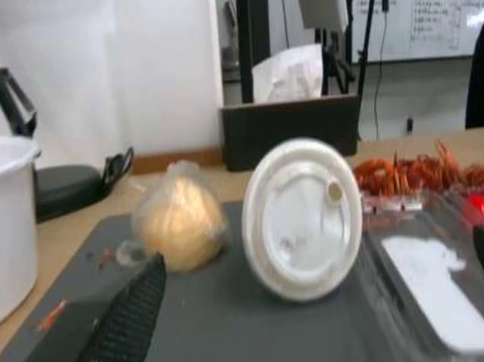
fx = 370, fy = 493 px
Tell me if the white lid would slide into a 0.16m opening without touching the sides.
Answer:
Yes
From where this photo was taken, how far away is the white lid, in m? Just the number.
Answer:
0.259
